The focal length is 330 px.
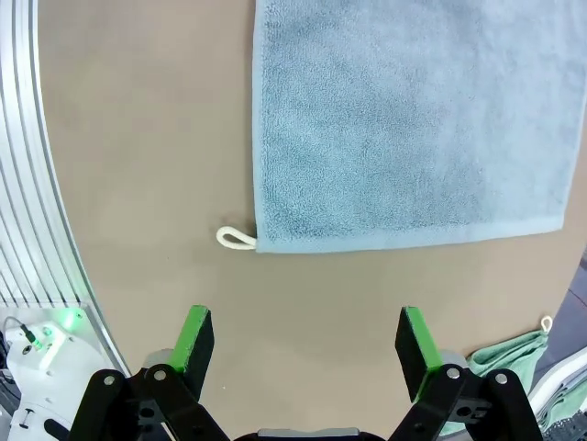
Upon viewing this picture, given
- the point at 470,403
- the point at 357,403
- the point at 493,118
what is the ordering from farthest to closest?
the point at 357,403 → the point at 493,118 → the point at 470,403

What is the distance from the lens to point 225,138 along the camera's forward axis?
22.0 centimetres

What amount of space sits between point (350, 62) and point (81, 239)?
9.82 inches

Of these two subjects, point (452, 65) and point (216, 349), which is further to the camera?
point (216, 349)

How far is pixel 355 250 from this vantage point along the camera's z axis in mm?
274

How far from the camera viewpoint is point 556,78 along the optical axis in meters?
0.220

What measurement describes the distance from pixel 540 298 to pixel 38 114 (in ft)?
2.265

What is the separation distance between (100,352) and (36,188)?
0.282 metres

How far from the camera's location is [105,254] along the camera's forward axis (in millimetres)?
247

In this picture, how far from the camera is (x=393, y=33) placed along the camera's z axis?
19.8cm

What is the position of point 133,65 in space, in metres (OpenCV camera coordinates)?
(-0.108, -0.109, 0.186)

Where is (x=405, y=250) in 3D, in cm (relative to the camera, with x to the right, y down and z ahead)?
(9.8, 2.0, 28.4)

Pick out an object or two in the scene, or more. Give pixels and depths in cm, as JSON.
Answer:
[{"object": "mint green towel", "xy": [509, 354], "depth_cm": 37.7}]

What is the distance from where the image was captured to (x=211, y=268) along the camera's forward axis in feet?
0.872

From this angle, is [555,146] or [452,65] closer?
[452,65]

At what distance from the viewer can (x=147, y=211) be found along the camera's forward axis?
236mm

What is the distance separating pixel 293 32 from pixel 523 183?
0.817ft

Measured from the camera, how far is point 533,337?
38.9 cm
